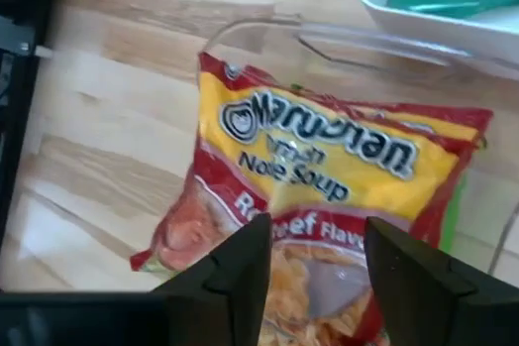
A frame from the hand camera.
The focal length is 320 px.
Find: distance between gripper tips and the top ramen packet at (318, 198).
2.0 centimeters
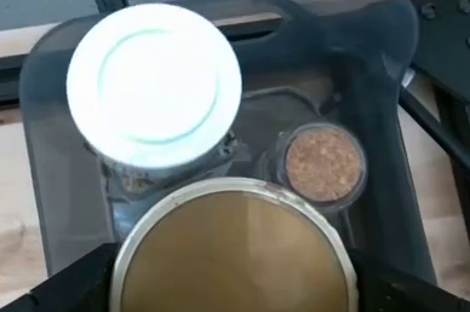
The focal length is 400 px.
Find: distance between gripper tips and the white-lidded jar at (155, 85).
5.2 centimeters
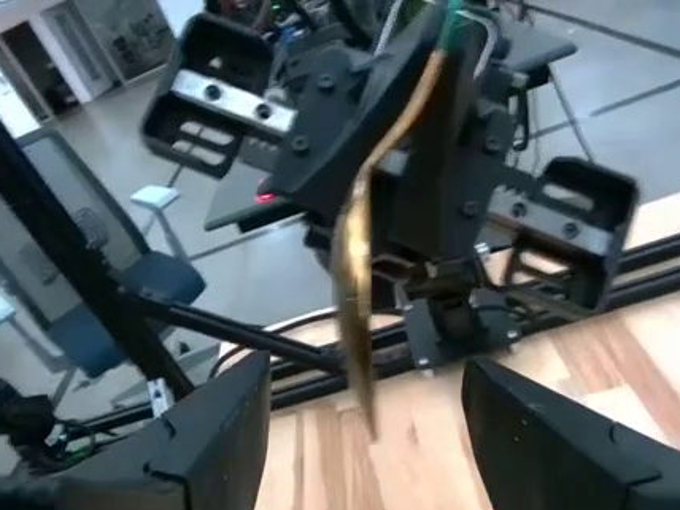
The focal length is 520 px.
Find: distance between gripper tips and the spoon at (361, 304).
2.7 centimeters
